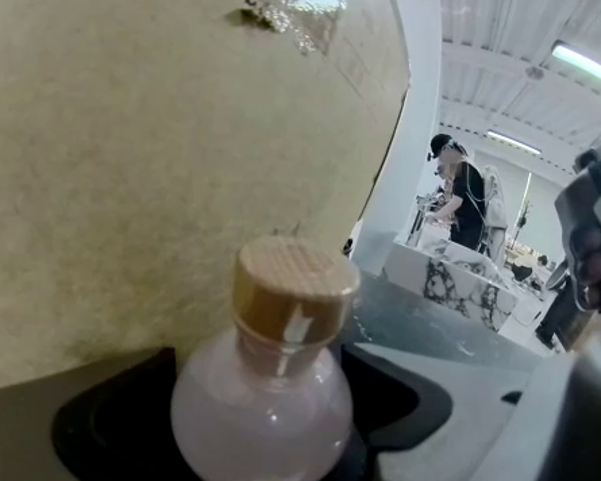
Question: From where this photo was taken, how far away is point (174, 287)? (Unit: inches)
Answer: It's about 2.9 in away.

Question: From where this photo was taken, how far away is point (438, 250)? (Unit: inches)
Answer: It's about 37.6 in away.

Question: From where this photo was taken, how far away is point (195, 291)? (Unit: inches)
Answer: It's about 3.3 in away.

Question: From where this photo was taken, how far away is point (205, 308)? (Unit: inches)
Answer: It's about 3.8 in away.

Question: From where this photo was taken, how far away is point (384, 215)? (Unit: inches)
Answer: It's about 47.3 in away.

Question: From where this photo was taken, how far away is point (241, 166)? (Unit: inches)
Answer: It's about 3.0 in away.

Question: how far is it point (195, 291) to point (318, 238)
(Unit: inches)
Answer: Straight line: 5.2 in.

